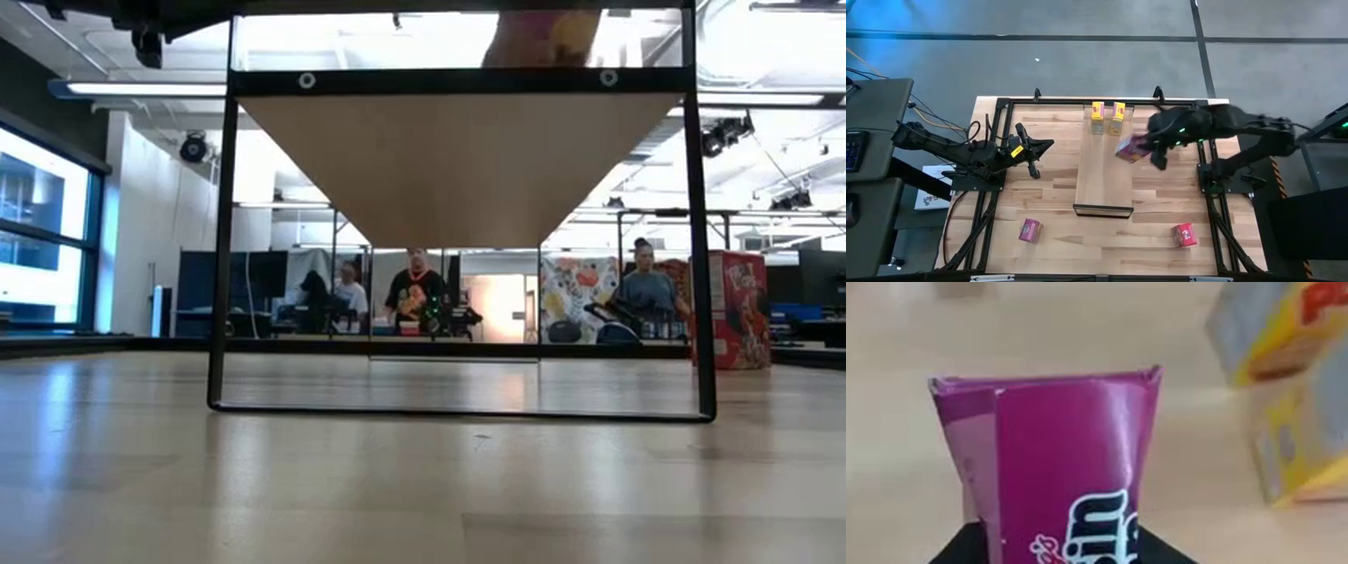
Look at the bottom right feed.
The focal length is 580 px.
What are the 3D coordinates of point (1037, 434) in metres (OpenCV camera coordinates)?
(-0.009, 0.002, 0.086)

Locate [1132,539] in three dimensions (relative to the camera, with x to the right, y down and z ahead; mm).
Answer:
(5, 17, 87)

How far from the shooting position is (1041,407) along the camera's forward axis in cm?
8.7

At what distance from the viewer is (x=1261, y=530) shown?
28.8 centimetres

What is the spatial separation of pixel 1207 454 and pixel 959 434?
0.221 meters

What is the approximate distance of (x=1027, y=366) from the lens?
1.011ft

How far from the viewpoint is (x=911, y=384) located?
297 millimetres

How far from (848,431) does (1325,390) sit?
216mm

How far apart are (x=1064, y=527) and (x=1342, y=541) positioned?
0.241m

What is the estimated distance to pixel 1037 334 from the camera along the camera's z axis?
317 mm

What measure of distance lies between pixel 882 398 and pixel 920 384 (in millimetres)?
21

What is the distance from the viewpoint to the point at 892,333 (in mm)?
308

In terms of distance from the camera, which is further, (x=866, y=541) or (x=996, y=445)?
(x=866, y=541)

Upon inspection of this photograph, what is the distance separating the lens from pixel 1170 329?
32.7 cm

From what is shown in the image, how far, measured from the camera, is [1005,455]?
0.085 metres

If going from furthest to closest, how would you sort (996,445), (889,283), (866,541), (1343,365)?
1. (889,283)
2. (866,541)
3. (1343,365)
4. (996,445)

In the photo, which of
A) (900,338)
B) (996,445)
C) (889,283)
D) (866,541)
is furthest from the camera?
(889,283)

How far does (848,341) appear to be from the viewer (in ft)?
0.995

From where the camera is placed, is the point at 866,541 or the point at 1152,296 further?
the point at 1152,296

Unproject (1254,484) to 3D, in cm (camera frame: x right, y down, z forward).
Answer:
(7.4, 3.0, 29.6)

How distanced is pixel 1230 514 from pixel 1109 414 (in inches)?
8.48

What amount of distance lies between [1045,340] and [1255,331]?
107 millimetres

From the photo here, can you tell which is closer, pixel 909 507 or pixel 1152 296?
pixel 909 507
